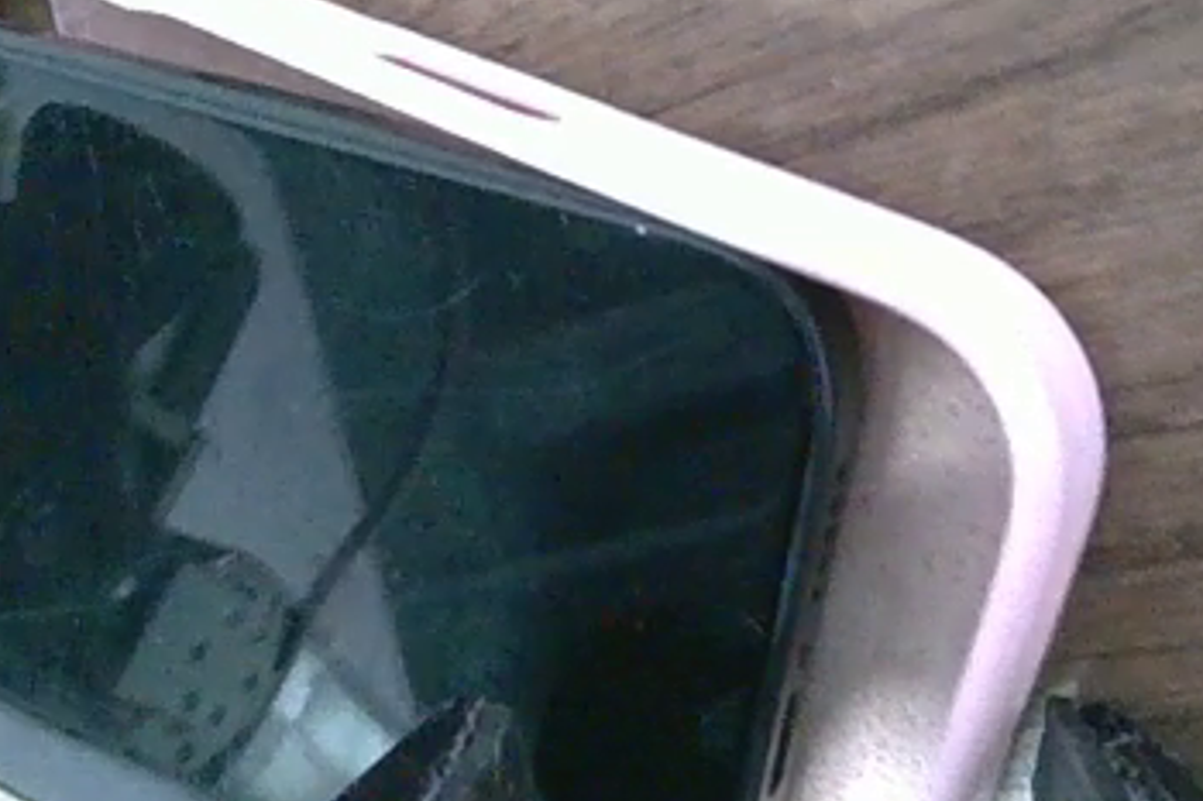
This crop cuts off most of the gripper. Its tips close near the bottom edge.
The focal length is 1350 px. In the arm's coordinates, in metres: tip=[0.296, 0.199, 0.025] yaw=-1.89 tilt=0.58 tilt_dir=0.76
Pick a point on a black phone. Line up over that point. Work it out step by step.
Black phone: pixel (159, 431)
Spot straight below the gripper: (781, 786)
Gap right in the image ~ -0.053 m
Gap up in the image ~ 0.020 m
Image right, in the arm's axes = (cos(yaw), sin(yaw)) = (cos(-1.89), sin(-1.89)) = (-0.314, -0.949)
Image up, in the arm's axes = (-sin(yaw), cos(yaw)) = (0.949, -0.314)
Move = gap right * image right + gap up * image up = -0.053 * (-0.314, -0.949) + 0.020 * (0.949, -0.314) = (0.036, 0.044) m
Goal = tip + move = (0.296, 0.199) + (0.036, 0.044) = (0.332, 0.243) m
Distance to move = sqrt(0.036**2 + 0.044**2) = 0.057 m
Lined up already (within 0.02 m)? 0.057 >= 0.02, so no
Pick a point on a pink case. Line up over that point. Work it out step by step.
Pink case: pixel (977, 472)
Spot straight below the gripper: (781, 786)
Gap right in the image ~ 0.010 m
Gap up in the image ~ 0.022 m
Image right, in the arm's axes = (cos(yaw), sin(yaw)) = (cos(-1.89), sin(-1.89)) = (-0.314, -0.949)
Image up, in the arm's axes = (-sin(yaw), cos(yaw)) = (0.949, -0.314)
Move = gap right * image right + gap up * image up = 0.010 * (-0.314, -0.949) + 0.022 * (0.949, -0.314) = (0.018, -0.016) m
Goal = tip + move = (0.296, 0.199) + (0.018, -0.016) = (0.314, 0.183) m
Distance to move = sqrt(0.018**2 + (-0.016)**2) = 0.024 m
Lined up already (within 0.02 m)? 0.024 >= 0.02, so no
